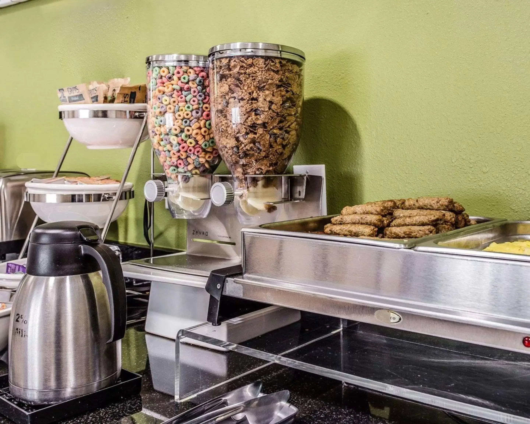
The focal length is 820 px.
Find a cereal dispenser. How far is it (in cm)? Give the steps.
Location: (246, 153)
Endpoints: (174, 337), (255, 43)
Apparent span = √((255 − 174)² + (337 − 43)²) = 305 px
True span ≈ 43.6 cm
Distance from the camera = focal length × true span / apparent span = 820 × 43.6 / 305 = 117.2 cm
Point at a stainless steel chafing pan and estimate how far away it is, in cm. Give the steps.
Location: (320, 221)
Endpoints: (252, 230), (502, 219)
Apparent span = √((502 − 252)² + (230 − 219)²) = 250 px
True span ≈ 31.4 cm
Distance from the camera = focal length × true span / apparent span = 820 × 31.4 / 250 = 103.0 cm
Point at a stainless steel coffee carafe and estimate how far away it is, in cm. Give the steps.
Location: (66, 316)
Endpoints: (55, 402), (79, 222)
Apparent span = √((79 − 55)² + (402 − 222)²) = 182 px
True span ≈ 21.4 cm
Distance from the camera = focal length × true span / apparent span = 820 × 21.4 / 182 = 96.4 cm
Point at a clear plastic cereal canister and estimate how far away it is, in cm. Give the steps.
Location: (256, 106)
Endpoints: (255, 43), (258, 174)
Apparent span = √((258 − 255)² + (174 − 43)²) = 131 px
True span ≈ 17.8 cm
Distance from the camera = focal length × true span / apparent span = 820 × 17.8 / 131 = 111.4 cm
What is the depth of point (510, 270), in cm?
83.2
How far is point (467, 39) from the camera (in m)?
1.11
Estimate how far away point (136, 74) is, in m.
1.55
